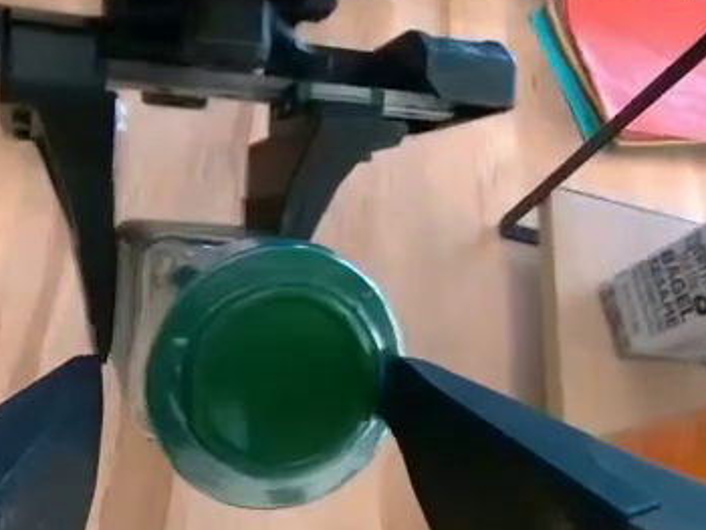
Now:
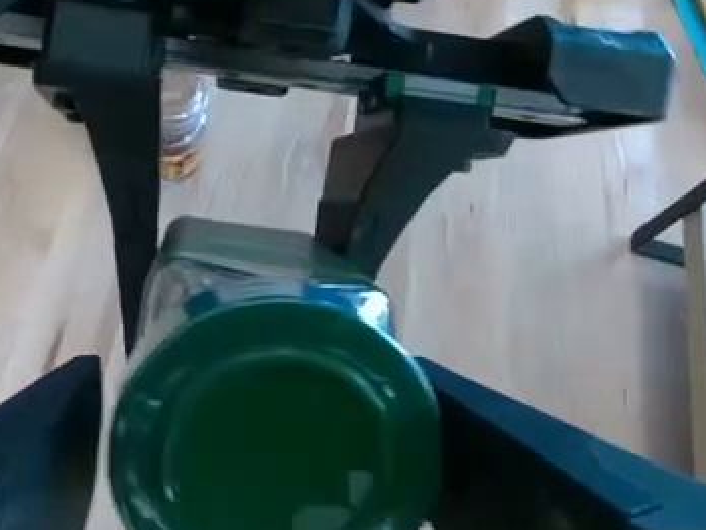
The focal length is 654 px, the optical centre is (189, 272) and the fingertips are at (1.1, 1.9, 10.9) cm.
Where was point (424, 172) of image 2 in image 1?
[337, 163]
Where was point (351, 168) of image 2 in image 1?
[276, 164]
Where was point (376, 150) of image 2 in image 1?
[297, 146]
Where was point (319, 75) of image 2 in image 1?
[238, 86]
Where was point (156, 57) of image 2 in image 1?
[100, 75]
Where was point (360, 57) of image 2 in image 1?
[273, 69]
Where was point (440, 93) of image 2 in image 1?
[342, 97]
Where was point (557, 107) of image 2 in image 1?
[433, 105]
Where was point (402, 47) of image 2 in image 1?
[306, 59]
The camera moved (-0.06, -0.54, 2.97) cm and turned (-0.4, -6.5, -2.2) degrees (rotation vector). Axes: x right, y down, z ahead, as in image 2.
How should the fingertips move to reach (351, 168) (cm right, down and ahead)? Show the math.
Same point in image 1: (276, 164)
Lens distortion: small
Corrected for the turn = (276, 164) rotated by (0.4, 6.5, 2.2) degrees = (357, 162)
Shift in x = 357 − 351 = 6 px, too small to triangulate
Depth ≈ 17.7 cm
Right of the camera = (x − centre x) × depth / focal length = (351 − 189) × 17.7 / 654 = 4.4 cm
Down from the camera = (y − centre y) × depth / focal length = (168 − 272) × 17.7 / 654 = -2.8 cm
Offset = (right, down, depth) − fingertips = (4.4, -2.8, 17.7) − (1.1, 1.9, 10.9) = (3.3, -4.7, 6.8) cm
Between the fingers? no
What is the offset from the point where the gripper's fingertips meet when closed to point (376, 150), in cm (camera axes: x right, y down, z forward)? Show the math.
Same point in image 1: (297, 146)
Lens distortion: small
Corrected for the turn = (297, 146) rotated by (0.4, 6.5, 2.2) degrees = (380, 144)
Shift in y = 144 − 150 = -6 px, too small to triangulate
Depth ≈ 16.2 cm
Right of the camera = (x − centre x) × depth / focal length = (376 − 189) × 16.2 / 654 = 4.6 cm
Down from the camera = (y − centre y) × depth / focal length = (150 − 272) × 16.2 / 654 = -3.0 cm
Offset = (right, down, depth) − fingertips = (4.6, -3.0, 16.2) − (1.1, 1.9, 10.9) = (3.5, -4.9, 5.3) cm
Between the fingers? no
